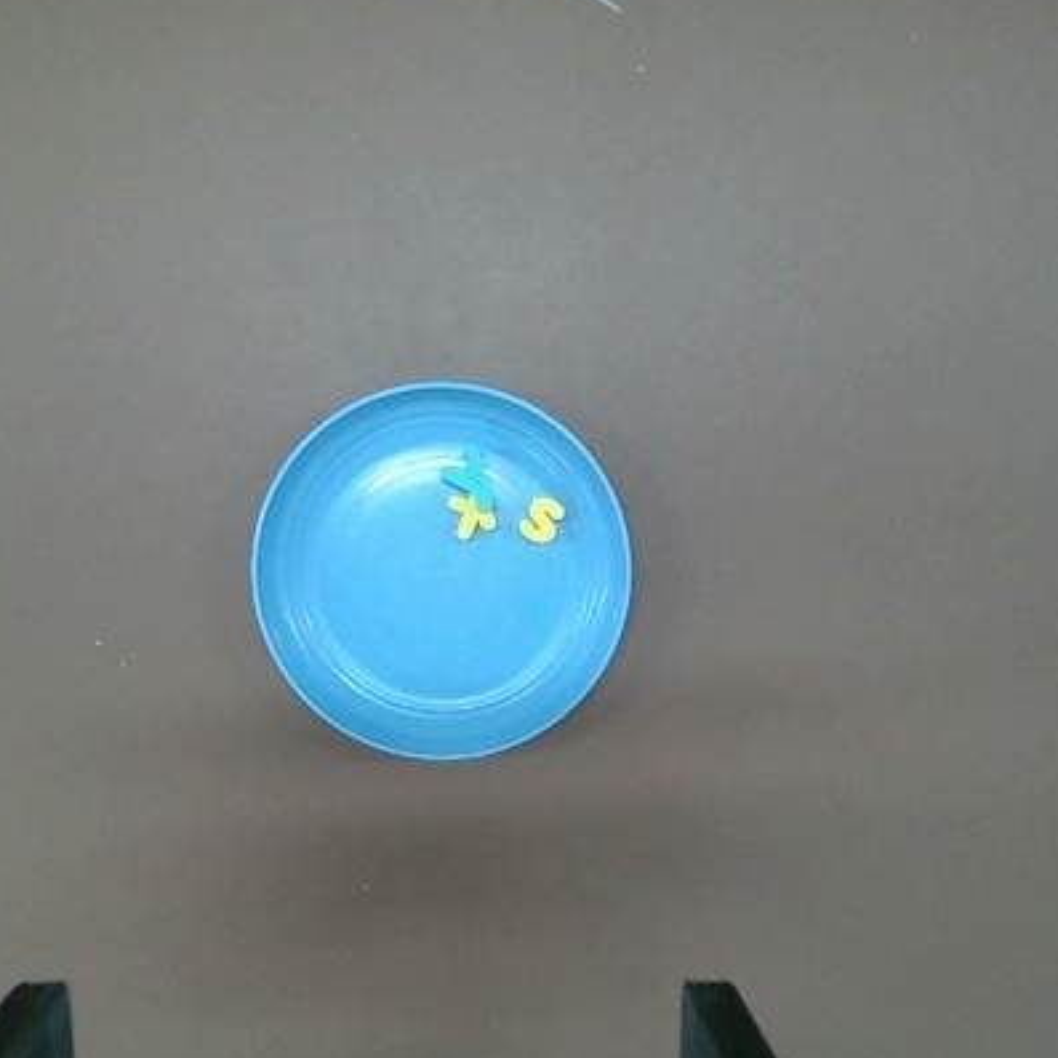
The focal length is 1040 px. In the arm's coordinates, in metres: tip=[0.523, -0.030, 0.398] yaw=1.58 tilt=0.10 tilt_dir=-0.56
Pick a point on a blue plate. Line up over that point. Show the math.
Blue plate: at (433, 630)
Spot straight below the gripper: (465, 603)
Error right in the picture ≈ -0.018 m
Error up in the picture ≈ -0.014 m
Picture right, in the arm's axes = (cos(yaw), sin(yaw)) = (cos(1.58), sin(1.58)) = (-0.009, 1.000)
Picture up, in the arm's axes = (-sin(yaw), cos(yaw)) = (-1.000, -0.009)
Move = error right × picture right + error up × picture up = -0.018 × (-0.009, 1.000) + (-0.014) × (-1.000, -0.009) = (0.014, -0.018) m
New position = tip + move = (0.523, -0.030) + (0.014, -0.018) = (0.537, -0.048) m
Length of the move = √(0.014² + (-0.018)²) = 0.023 m
Lined up before moving (within 0.02 m)? 0.023 ≥ 0.02, so no
